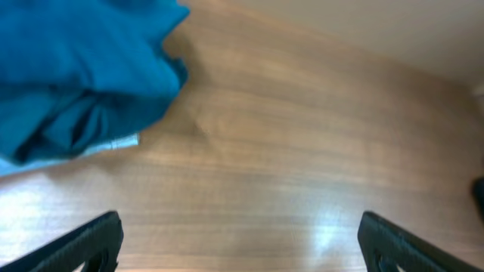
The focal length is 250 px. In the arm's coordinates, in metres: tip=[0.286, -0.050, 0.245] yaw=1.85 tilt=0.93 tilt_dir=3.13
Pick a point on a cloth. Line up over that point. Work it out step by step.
Cloth: at (93, 80)
Spot straight below the gripper: (167, 238)
Offset right in the image ≈ -0.103 m
Offset up in the image ≈ 0.141 m
Image right, in the arm's axes = (cos(yaw), sin(yaw)) = (cos(1.85), sin(1.85)) = (-0.276, 0.961)
Image up, in the arm's axes = (-sin(yaw), cos(yaw)) = (-0.961, -0.276)
Move = offset right · image right + offset up · image up = -0.103 · (-0.276, 0.961) + 0.141 · (-0.961, -0.276) = (-0.107, -0.138) m
Goal = tip + move = (0.286, -0.050) + (-0.107, -0.138) = (0.179, -0.188) m
Length of the move = √((-0.107)² + (-0.138)²) = 0.175 m
Already lined up (within 0.02 m)? 0.175 ≥ 0.02, so no
